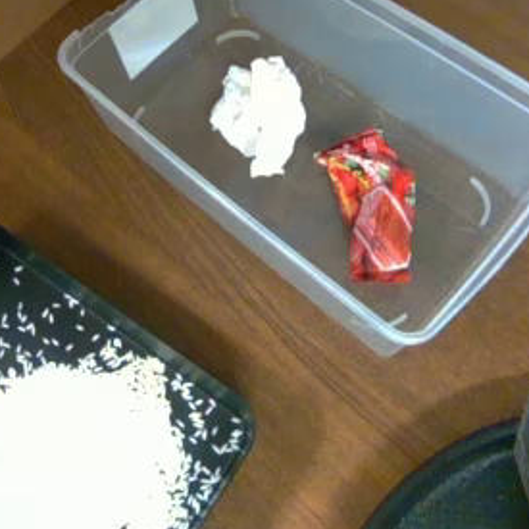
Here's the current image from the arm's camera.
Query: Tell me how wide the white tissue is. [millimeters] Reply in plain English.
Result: 68 millimeters or so.
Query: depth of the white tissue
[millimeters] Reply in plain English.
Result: Somewhere near 484 millimeters.
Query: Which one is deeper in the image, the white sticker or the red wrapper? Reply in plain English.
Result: The white sticker is further.
